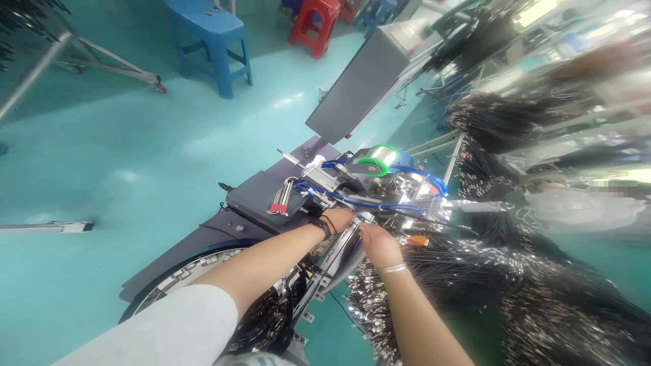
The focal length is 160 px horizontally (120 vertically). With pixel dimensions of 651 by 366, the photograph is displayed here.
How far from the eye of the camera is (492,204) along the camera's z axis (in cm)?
24.4

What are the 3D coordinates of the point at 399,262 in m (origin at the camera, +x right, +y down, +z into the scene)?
(0.153, 0.203, 0.304)

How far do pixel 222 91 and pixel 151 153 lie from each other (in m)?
0.772

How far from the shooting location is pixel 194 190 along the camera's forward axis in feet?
3.512

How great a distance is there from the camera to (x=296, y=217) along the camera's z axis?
0.523 meters

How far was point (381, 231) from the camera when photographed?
32.5cm

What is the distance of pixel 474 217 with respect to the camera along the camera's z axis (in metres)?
0.721

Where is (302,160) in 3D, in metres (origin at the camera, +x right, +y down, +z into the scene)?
(-0.065, -0.114, 0.643)

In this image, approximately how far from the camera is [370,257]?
312 mm

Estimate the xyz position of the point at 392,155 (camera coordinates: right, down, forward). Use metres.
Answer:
(0.150, -0.072, 0.327)

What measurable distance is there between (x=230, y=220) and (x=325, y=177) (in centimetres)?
41.5

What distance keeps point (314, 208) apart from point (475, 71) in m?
3.266

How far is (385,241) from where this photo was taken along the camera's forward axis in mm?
308

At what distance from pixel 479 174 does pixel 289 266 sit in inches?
46.59

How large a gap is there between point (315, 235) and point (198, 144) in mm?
1267

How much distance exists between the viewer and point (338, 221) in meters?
0.383

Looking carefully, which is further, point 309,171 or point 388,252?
point 309,171

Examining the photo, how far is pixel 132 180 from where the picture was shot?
1048 mm

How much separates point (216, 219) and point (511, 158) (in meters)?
2.018
